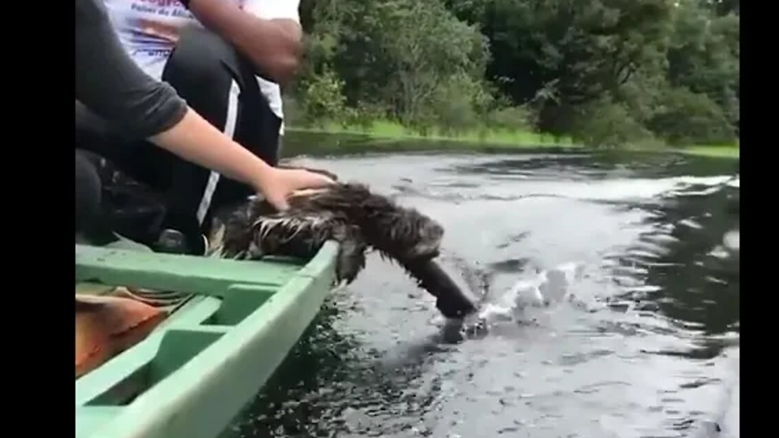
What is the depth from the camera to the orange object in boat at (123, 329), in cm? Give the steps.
Edge pixels: (75, 316), (166, 316)
Physical span across the line of sight: about 12.5 cm
Span in pixels = 166 - 75 = 91 px
Focal length: about 1130 px
Depth = focal length * physical span / span in pixels = 1130 * 12.5 / 91 = 155.2 cm
